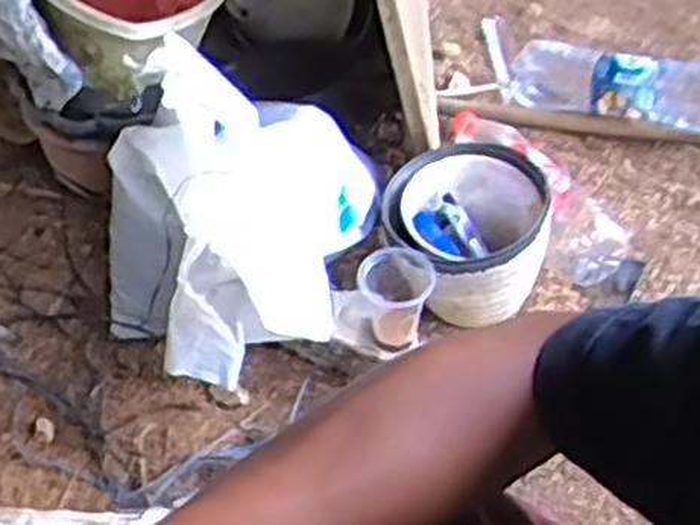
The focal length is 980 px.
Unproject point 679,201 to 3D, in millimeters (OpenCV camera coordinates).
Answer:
(402, -75, 1200)

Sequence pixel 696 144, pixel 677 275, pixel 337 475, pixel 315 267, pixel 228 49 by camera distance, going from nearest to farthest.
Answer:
pixel 337 475 → pixel 315 267 → pixel 677 275 → pixel 696 144 → pixel 228 49

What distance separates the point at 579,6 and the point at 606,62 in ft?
0.796

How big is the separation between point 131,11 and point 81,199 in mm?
281

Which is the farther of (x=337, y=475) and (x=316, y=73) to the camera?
(x=316, y=73)

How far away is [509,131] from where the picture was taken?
123.9 centimetres

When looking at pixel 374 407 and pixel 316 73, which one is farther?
pixel 316 73

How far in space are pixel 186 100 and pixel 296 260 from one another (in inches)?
7.62

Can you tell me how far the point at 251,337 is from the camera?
99.1 cm

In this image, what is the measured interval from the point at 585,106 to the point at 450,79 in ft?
0.678

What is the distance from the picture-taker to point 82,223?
1298 millimetres

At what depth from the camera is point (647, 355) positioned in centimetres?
38.0

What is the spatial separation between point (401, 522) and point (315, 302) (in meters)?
0.570

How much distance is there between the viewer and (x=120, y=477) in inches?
39.31

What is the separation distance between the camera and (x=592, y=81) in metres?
1.268

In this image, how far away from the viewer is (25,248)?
4.149ft

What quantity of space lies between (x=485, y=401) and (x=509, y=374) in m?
0.018

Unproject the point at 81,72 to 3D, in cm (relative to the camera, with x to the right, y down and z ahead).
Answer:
(-30.4, -21.5, 110.6)

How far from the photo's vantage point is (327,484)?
389 mm

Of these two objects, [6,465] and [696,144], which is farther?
[696,144]

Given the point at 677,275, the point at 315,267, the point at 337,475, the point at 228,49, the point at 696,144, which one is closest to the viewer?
the point at 337,475

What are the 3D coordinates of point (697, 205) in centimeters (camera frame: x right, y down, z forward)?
(42.1, -6.9, 119.1)

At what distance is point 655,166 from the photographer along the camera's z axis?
123.9cm
